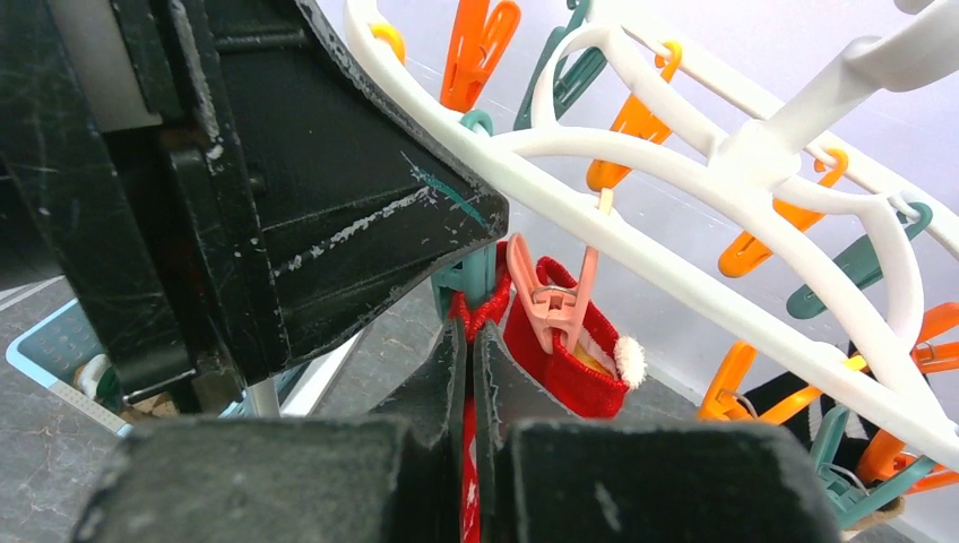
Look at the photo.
### lateral delta fingertips to the pink clothespin
A. left 2.8 cm B. right 2.8 cm
B. right 2.8 cm

### Camera view: the teal clip at <570, 84> left or right of the gripper?
A. left B. right
B. right

### How far is the teal clip at <570, 84> beyond where the jaws currently end, along the gripper axis?
A. 5.1 cm B. 3.1 cm C. 8.2 cm D. 13.3 cm
D. 13.3 cm

### How far must you still advance to be level with the pink clothespin? Answer in centimeters.
1.7 cm

